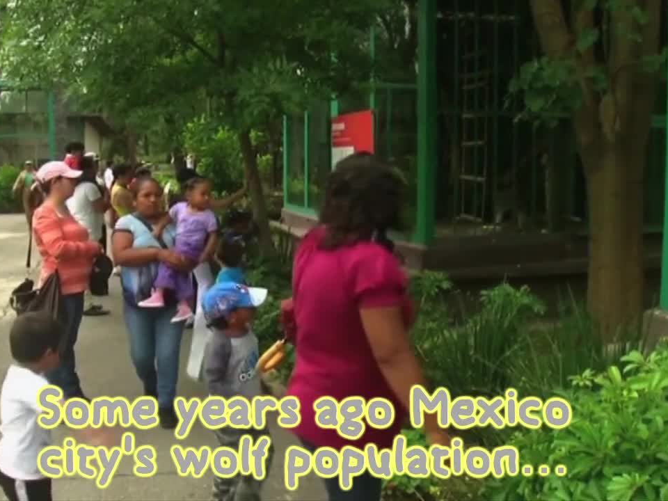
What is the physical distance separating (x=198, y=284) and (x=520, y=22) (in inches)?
175

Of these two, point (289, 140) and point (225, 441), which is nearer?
point (225, 441)

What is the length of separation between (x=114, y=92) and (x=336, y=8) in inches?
82.0

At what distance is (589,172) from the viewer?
6596 mm

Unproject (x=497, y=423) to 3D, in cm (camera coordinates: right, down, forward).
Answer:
(69, 73, 414)

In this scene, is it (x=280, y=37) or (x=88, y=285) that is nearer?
(x=88, y=285)

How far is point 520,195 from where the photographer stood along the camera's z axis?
10.0 meters

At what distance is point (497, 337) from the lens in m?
5.57

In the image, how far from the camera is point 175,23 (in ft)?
25.8

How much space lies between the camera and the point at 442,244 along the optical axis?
948 centimetres

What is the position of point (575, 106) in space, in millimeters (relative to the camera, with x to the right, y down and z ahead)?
(1543, -925, 6298)

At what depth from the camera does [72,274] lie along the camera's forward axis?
6.02 meters

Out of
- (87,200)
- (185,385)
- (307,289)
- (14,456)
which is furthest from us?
(87,200)

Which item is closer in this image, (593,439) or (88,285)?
(593,439)

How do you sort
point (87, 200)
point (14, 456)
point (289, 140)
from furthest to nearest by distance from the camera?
point (289, 140) > point (87, 200) > point (14, 456)

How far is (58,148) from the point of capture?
111 feet

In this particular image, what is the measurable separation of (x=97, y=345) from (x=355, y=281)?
6.46 meters

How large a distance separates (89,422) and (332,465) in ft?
5.43

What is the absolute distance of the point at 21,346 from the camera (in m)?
3.66

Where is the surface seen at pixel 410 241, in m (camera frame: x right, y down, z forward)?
(0.75, -0.09, 9.65)

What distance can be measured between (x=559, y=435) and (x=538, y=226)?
6913mm

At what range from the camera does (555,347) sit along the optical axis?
4.92m

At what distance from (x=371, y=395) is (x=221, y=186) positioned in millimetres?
13620
